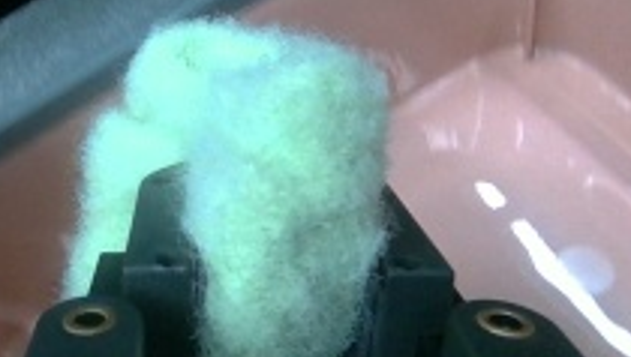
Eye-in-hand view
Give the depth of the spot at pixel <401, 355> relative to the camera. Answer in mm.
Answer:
about 80 millimeters
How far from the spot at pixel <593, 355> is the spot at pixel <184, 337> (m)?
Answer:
about 0.158 meters
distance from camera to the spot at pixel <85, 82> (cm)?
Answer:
about 18.2 centimeters
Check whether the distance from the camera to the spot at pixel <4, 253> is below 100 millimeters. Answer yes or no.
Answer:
no
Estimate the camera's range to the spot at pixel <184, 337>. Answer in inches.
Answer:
about 3.0 inches
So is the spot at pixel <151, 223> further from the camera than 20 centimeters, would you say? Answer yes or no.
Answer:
no
